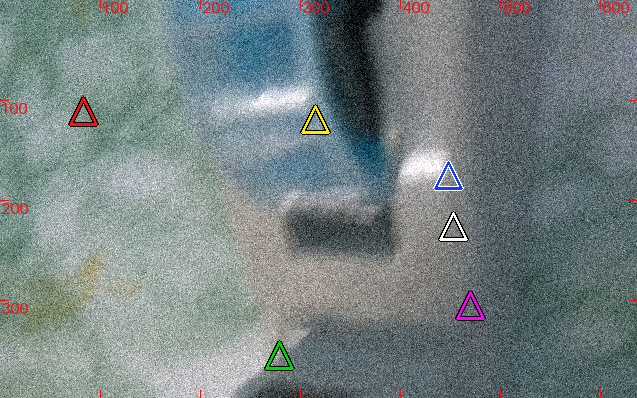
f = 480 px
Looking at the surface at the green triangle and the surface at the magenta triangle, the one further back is the surface at the green triangle.
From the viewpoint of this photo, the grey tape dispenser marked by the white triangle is 0.075 meters away.
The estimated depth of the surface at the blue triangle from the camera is 0.072 meters.
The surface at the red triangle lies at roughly 0.179 meters from the camera.
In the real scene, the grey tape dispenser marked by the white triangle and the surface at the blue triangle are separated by 0.008 meters, point to point.
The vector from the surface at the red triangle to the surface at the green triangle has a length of 0.115 meters.
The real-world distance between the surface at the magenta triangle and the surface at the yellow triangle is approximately 0.041 meters.
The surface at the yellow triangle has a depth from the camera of 0.061 meters.
